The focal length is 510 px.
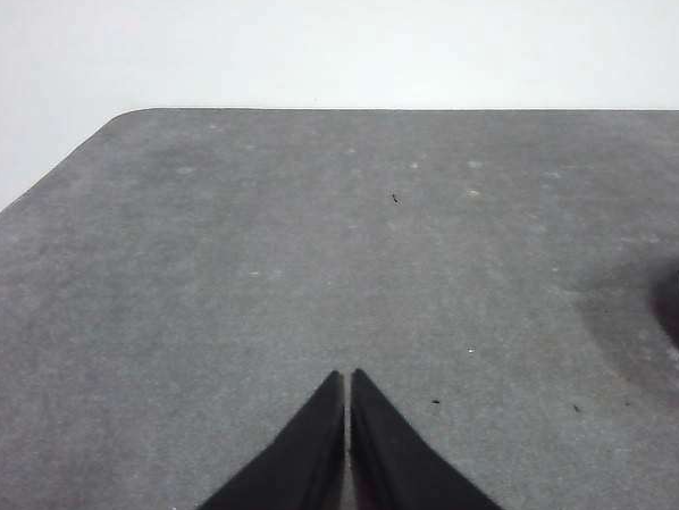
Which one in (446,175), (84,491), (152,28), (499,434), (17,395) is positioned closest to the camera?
(84,491)

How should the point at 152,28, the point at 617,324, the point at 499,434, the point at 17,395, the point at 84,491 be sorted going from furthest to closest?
the point at 152,28, the point at 617,324, the point at 17,395, the point at 499,434, the point at 84,491

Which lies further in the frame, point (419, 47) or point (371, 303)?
point (419, 47)

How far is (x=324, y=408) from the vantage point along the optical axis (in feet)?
0.331

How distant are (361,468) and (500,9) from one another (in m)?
0.668

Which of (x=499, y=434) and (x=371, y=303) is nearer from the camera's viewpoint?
(x=499, y=434)

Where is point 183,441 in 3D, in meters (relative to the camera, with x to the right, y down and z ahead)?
(-0.075, 0.089, 0.248)

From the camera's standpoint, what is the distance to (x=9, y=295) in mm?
346

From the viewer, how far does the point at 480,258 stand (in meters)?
0.388

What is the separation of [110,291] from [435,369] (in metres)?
0.220

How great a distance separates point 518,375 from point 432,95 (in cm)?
49.5

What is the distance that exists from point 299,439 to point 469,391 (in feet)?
0.673

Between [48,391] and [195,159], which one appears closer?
[48,391]

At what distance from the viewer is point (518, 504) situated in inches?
8.67

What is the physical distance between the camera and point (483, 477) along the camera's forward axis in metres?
0.231

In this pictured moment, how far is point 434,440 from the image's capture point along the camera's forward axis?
24.8 cm

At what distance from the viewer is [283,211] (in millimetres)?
452

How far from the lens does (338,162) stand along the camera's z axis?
54.7 centimetres

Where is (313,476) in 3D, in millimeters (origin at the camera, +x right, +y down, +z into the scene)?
(-4, 34, 80)

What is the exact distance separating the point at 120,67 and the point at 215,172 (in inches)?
10.47

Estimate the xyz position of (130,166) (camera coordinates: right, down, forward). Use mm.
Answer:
(-214, -91, 535)

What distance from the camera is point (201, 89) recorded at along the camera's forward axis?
2.246 ft

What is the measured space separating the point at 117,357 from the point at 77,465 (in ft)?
0.234
